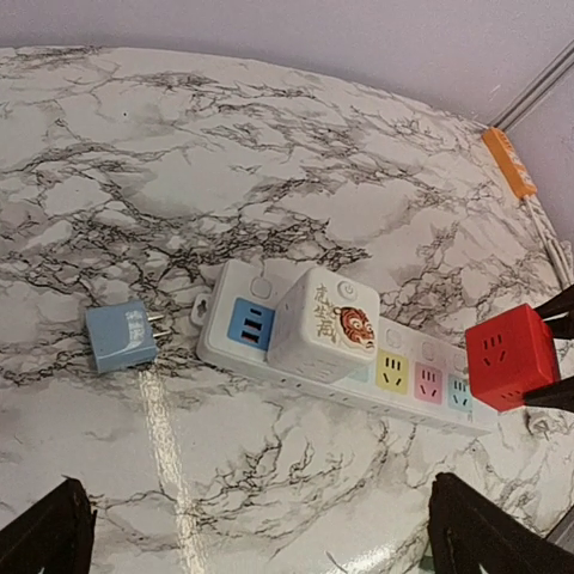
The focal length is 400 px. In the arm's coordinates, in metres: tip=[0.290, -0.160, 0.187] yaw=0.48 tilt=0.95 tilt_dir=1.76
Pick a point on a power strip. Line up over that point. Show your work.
Power strip: pixel (417, 383)
Spot straight below the gripper: (160, 490)
Gap right in the image ≈ 0.206 m
Gap up in the image ≈ 0.082 m
Image right, in the arm's axes = (cos(yaw), sin(yaw)) = (cos(0.48), sin(0.48)) = (0.887, 0.462)
Image up, in the arm's axes = (-sin(yaw), cos(yaw)) = (-0.462, 0.887)
Move = gap right × image right + gap up × image up = 0.206 × (0.887, 0.462) + 0.082 × (-0.462, 0.887) = (0.145, 0.168) m
Target = tip + move = (0.290, -0.160) + (0.145, 0.168) = (0.435, 0.008) m
Length of the move = √(0.145² + 0.168²) = 0.222 m
Lined up to begin with (within 0.02 m)? 0.222 ≥ 0.02, so no
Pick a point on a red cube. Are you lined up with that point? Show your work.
Red cube: pixel (510, 347)
Spot straight below the gripper: (160, 490)
Gap right in the image ≈ 0.220 m
Gap up in the image ≈ 0.084 m
Image right, in the arm's axes = (cos(yaw), sin(yaw)) = (cos(0.48), sin(0.48)) = (0.887, 0.462)
Image up, in the arm's axes = (-sin(yaw), cos(yaw)) = (-0.462, 0.887)
Move = gap right × image right + gap up × image up = 0.220 × (0.887, 0.462) + 0.084 × (-0.462, 0.887) = (0.156, 0.176) m
Target = tip + move = (0.290, -0.160) + (0.156, 0.176) = (0.446, 0.016) m
Length of the move = √(0.156² + 0.176²) = 0.235 m
Lined up (within 0.02 m)? 0.235 ≥ 0.02, so no
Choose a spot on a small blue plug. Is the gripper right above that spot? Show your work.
Small blue plug: pixel (122, 337)
Spot straight below the gripper: (160, 490)
Gap right in the image ≈ -0.035 m
Gap up in the image ≈ 0.096 m
Image right, in the arm's axes = (cos(yaw), sin(yaw)) = (cos(0.48), sin(0.48)) = (0.887, 0.462)
Image up, in the arm's axes = (-sin(yaw), cos(yaw)) = (-0.462, 0.887)
Move = gap right × image right + gap up × image up = -0.035 × (0.887, 0.462) + 0.096 × (-0.462, 0.887) = (-0.075, 0.069) m
Target = tip + move = (0.290, -0.160) + (-0.075, 0.069) = (0.215, -0.091) m
Length of the move = √((-0.075)² + 0.069²) = 0.102 m
Lined up (within 0.02 m)? 0.102 ≥ 0.02, so no
